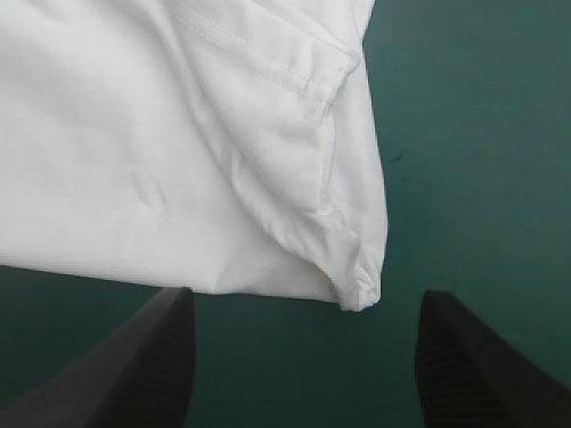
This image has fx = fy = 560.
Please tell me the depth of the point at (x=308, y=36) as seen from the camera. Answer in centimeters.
Estimated at 22.2 cm.
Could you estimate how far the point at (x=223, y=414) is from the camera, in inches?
The camera is 10.7 in from the point at (x=223, y=414).
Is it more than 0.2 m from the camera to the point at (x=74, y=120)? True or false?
True
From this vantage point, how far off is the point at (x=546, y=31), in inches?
Estimated at 9.3 in.
